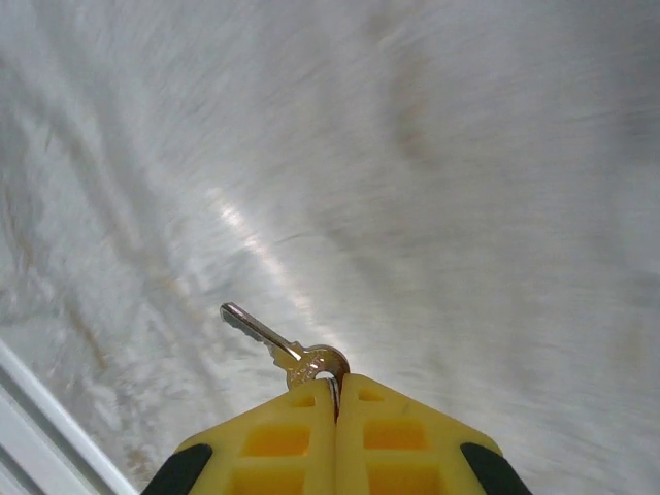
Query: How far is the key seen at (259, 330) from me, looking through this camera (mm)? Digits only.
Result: 137
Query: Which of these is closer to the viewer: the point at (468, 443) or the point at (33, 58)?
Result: point at (468, 443)
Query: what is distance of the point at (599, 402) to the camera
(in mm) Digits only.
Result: 126
